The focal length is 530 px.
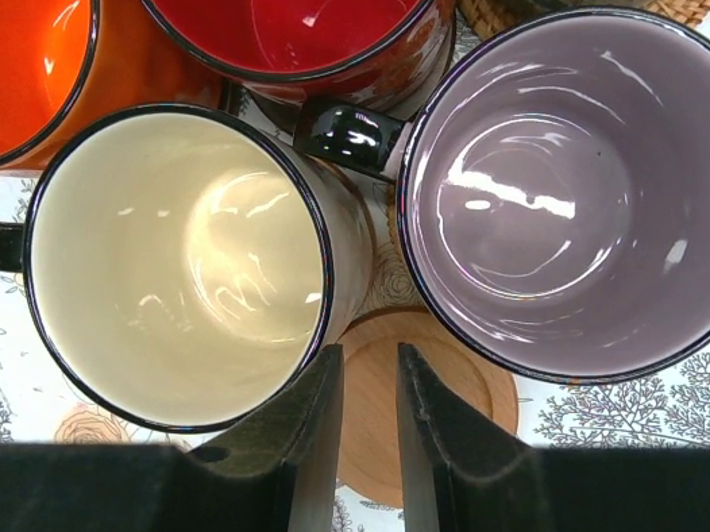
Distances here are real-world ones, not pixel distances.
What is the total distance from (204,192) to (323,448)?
0.456 feet

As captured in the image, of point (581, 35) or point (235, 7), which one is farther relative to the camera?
point (235, 7)

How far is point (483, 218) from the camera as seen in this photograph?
20.9 centimetres

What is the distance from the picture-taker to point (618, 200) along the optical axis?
197mm

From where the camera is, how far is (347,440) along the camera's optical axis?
230mm

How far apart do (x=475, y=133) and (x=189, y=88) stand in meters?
0.103

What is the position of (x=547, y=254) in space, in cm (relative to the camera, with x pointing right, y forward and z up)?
(7.7, 20.9, 0.5)

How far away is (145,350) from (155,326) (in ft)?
0.050

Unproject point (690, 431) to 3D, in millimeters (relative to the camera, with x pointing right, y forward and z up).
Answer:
(141, 213, -69)

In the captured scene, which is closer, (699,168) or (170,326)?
(699,168)

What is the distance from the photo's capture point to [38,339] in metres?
0.256

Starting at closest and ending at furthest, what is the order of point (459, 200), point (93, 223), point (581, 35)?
1. point (581, 35)
2. point (93, 223)
3. point (459, 200)

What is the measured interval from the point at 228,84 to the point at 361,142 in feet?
0.340

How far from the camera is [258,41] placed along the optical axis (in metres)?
0.211

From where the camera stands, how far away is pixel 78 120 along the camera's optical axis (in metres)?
0.146

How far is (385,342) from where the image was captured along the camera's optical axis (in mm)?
223

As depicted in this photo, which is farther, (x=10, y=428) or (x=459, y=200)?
(x=10, y=428)

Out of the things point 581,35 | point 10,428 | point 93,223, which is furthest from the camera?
point 10,428

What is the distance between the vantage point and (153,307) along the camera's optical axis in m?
0.187

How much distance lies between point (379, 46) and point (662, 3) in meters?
0.136

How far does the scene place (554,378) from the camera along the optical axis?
5.00 inches

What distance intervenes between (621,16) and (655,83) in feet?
0.077

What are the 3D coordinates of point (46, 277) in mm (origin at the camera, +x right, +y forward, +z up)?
(-87, 152, -3)
